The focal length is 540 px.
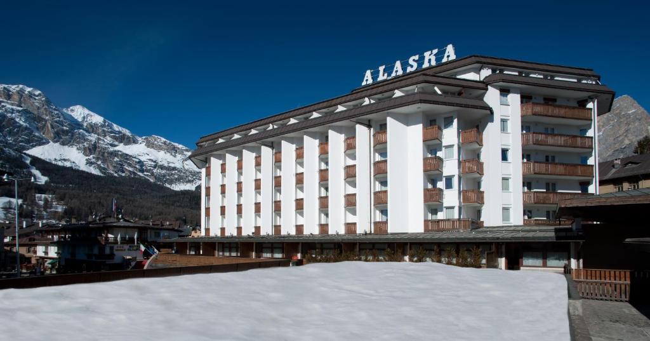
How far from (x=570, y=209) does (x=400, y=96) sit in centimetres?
2311

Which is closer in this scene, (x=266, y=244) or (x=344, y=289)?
(x=344, y=289)

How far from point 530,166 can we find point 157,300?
44993mm

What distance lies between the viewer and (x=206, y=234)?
74312mm

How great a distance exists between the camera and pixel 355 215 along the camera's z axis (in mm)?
52375

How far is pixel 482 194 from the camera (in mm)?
48219

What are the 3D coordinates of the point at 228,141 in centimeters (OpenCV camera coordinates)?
(-1236, -367, 6900)

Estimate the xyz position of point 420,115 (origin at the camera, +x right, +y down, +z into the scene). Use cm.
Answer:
(848, -490, 4762)

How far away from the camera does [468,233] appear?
40.5 metres

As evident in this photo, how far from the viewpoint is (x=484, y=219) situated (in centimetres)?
4850

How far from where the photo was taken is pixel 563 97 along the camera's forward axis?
53.4m

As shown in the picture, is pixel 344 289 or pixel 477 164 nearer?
pixel 344 289

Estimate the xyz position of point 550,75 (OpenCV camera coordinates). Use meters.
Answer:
(22.73, -9.53, 54.06)

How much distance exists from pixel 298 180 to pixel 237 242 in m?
12.2

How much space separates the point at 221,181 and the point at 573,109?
146 feet

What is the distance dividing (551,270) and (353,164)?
71.7ft

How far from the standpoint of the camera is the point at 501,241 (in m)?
35.2

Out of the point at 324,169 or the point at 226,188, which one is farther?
the point at 226,188

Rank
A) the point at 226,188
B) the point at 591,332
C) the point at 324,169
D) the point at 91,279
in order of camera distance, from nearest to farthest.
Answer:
the point at 91,279 < the point at 591,332 < the point at 324,169 < the point at 226,188

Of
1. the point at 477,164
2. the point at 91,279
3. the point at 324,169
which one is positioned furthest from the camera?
the point at 324,169

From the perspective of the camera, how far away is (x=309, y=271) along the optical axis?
17.1 m

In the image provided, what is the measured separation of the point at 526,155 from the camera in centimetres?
5191

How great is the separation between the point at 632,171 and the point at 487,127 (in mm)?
31723
